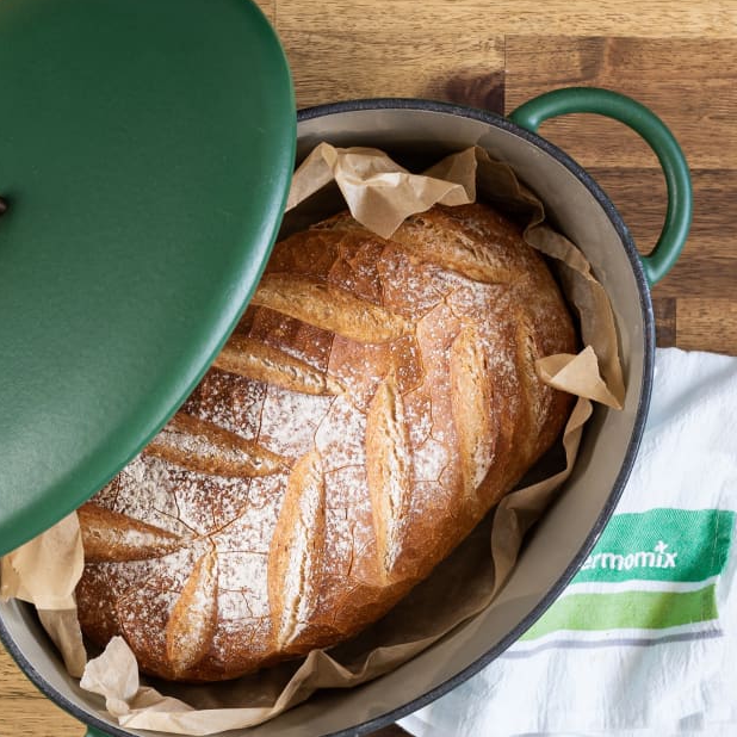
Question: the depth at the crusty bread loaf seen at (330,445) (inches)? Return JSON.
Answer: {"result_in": 25.5}

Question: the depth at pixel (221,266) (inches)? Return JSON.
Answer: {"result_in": 20.0}

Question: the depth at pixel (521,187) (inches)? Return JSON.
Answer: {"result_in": 26.2}

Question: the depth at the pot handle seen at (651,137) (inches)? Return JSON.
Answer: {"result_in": 24.5}

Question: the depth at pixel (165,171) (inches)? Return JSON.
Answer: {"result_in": 20.2}

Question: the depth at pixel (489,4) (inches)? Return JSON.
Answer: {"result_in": 27.2}

